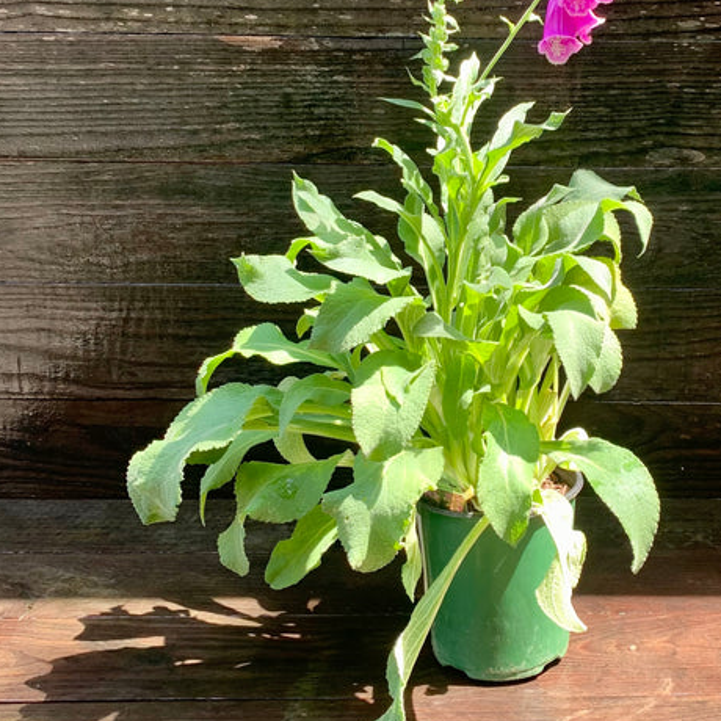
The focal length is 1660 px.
Q: What's the camera depth reading for the foxglove plant at (434, 333)?
A: 1.60 m
Q: Estimate the camera's range to the point at (36, 192).
A: 2.05 m
Q: What's the depth to the long pointed leaf at (408, 655)?
A: 1.58 m
Q: Is the separation between the green plastic pot and the camera under 4 m? Return a boolean.
A: True
Q: is the point at (113, 207) closer than 4.2 m to the camera
Return a boolean.
A: True
Q: Quick one: depth of the point at (36, 35)?
A: 2.00 m
Q: Taking depth into account, what's the distance between the foxglove plant at (434, 333) and the green plastic pot at (492, 597)?
A: 0.29 m
